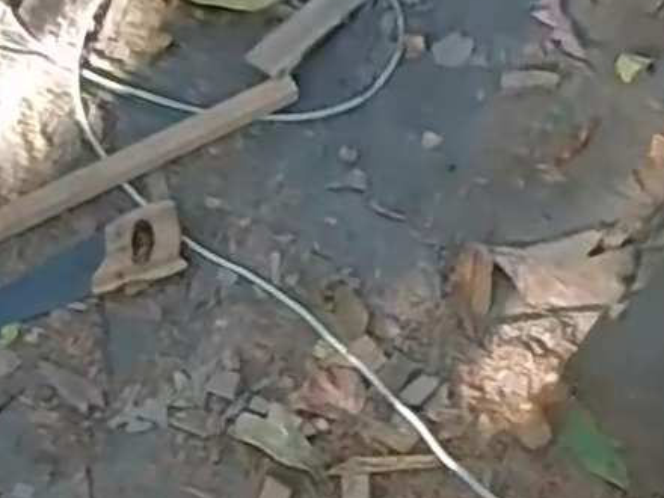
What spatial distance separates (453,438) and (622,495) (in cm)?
24.3

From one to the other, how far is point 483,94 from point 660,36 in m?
0.324

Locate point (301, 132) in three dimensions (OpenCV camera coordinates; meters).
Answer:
(-0.053, -0.190, 1.650)

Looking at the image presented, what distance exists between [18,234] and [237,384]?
0.419 m

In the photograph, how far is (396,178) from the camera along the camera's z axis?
1618 mm

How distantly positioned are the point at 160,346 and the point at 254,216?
0.866 ft

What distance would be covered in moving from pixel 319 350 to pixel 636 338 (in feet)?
1.606

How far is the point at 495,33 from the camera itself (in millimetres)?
1709

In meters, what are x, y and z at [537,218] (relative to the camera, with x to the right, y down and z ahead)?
(0.318, -0.046, 1.580)

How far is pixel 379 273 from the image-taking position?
154.8 centimetres

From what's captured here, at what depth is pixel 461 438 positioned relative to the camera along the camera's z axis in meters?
1.439

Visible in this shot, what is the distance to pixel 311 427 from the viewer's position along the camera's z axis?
1433mm

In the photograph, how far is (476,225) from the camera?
1.575 metres

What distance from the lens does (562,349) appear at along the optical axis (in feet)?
4.919

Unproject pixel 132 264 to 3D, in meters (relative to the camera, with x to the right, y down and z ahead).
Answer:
(-0.311, 0.025, 1.519)

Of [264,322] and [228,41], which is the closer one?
[264,322]

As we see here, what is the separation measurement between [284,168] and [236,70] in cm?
18.6

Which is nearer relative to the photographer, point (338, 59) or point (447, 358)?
point (447, 358)

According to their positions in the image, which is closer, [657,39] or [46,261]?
[46,261]

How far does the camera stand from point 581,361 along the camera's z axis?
153.6 centimetres

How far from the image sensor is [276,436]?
1423 millimetres
